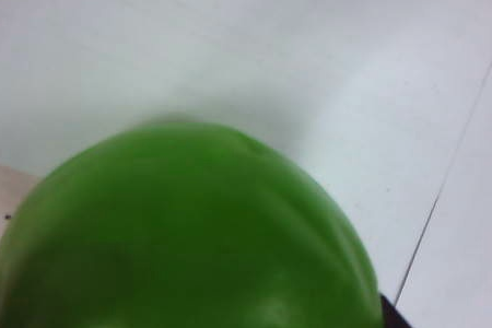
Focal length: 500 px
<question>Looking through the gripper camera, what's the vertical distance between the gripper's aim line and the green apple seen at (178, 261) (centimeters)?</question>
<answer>You need 2.3 centimeters up.</answer>
